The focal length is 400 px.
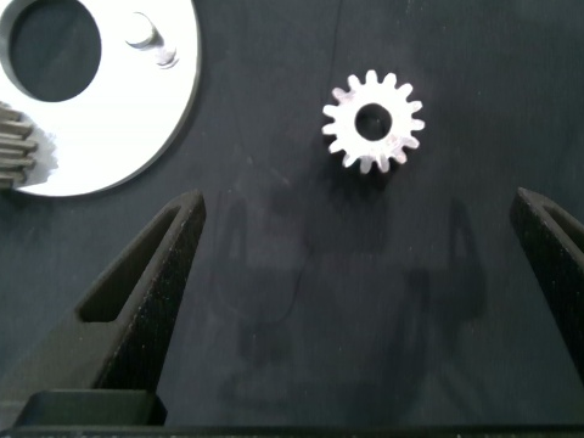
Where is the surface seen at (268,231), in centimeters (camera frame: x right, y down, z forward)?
(-1.1, 0.6, 19.4)

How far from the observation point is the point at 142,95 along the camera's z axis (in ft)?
0.624

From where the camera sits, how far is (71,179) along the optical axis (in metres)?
0.197

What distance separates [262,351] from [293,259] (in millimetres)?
50

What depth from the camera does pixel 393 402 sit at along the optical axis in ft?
0.639

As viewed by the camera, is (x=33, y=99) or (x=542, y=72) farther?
(x=33, y=99)

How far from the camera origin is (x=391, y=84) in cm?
15.8

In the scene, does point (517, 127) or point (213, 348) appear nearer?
point (517, 127)

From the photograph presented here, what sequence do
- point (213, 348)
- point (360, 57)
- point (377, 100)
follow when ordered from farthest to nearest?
1. point (213, 348)
2. point (360, 57)
3. point (377, 100)

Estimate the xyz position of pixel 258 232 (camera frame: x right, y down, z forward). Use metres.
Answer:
(-0.016, 0.007, 0.195)

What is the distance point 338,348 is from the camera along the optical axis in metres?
0.196

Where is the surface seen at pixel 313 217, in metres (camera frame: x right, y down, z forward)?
(0.011, -0.001, 0.191)

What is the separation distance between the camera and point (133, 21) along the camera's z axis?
16.1cm

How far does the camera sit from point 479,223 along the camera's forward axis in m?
0.182

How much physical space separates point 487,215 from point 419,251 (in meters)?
0.036

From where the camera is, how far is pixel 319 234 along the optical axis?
0.629 feet

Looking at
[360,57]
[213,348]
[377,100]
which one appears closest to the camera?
[377,100]

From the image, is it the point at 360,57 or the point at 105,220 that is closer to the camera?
the point at 360,57

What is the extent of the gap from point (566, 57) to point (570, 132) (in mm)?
34

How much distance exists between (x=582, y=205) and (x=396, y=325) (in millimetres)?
105

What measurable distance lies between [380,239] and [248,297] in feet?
0.233

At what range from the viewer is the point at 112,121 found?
19.3 cm

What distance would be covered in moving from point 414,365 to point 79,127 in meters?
0.199
